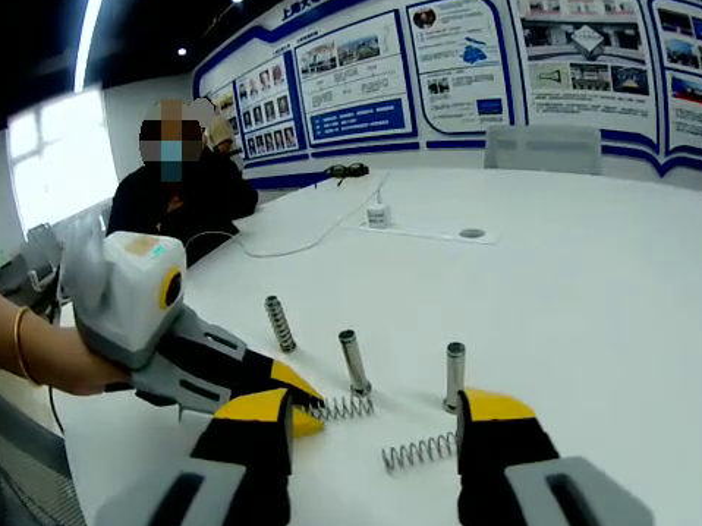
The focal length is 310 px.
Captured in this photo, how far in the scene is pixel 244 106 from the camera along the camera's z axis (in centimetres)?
325.0

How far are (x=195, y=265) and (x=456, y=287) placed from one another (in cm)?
48.3

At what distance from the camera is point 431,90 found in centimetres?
193.9

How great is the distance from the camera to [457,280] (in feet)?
1.145

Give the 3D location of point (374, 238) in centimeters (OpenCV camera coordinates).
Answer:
(3.9, -4.2, 51.9)

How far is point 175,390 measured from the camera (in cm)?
15.3

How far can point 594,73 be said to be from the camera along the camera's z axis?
3.849 feet

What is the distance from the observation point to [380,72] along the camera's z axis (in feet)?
6.903

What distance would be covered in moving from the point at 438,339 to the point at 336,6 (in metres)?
2.878

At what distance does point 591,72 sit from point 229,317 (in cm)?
219.4

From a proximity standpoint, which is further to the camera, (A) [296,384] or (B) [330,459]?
(A) [296,384]

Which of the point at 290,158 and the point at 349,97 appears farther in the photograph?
the point at 290,158

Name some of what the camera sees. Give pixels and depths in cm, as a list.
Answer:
- table (606, 327): 21.1 cm
- wall posters (562, 40): 119.3 cm
- sprung pin (280, 323): 27.6 cm
- loose spring (418, 449): 16.4 cm

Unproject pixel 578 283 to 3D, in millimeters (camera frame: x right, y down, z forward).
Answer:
(260, 27, 284)

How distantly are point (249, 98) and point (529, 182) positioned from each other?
11.234 feet

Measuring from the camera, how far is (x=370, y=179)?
1029 millimetres

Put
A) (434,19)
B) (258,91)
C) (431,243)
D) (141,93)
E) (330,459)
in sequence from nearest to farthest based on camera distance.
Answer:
(330,459), (431,243), (434,19), (258,91), (141,93)

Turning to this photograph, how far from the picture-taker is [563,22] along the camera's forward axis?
1117mm
